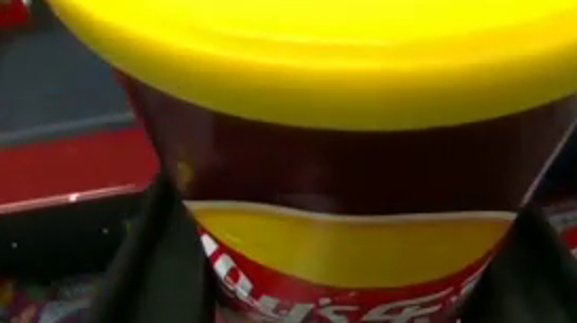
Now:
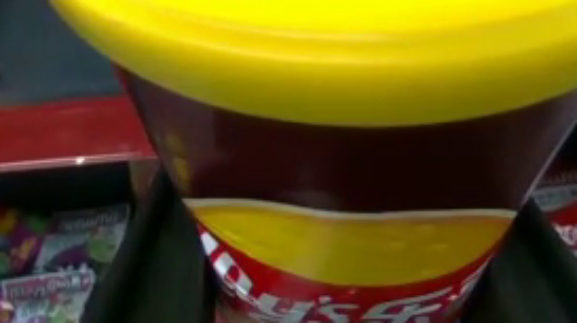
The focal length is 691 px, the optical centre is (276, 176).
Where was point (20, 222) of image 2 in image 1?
[19, 292]
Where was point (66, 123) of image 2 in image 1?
[57, 160]
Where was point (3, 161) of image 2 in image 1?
out of view
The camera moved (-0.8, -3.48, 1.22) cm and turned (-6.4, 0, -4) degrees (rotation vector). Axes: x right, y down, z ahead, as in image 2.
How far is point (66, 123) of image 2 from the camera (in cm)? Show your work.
Match in image 1: (57, 160)
Lens distortion: small
Without the rotation = (57, 160) rotated by (6.4, 0, 4) degrees = (59, 67)
Disparity in y = 67 - 123 = -56 px
Pixels from centre = 67 - 176 = -109 px
Depth = (focal length × move down - pixels from centre × move ahead) / disparity = (691 × (-3.48) - (-109) × 1.22) / (-56) = (-2404.68 - (-132.98)) / (-56) = -2271.7 / (-56) = 40.6 cm
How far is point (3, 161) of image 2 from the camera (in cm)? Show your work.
Match in image 1: out of view, so can't triangulate
Depth ≈ 40.9 cm
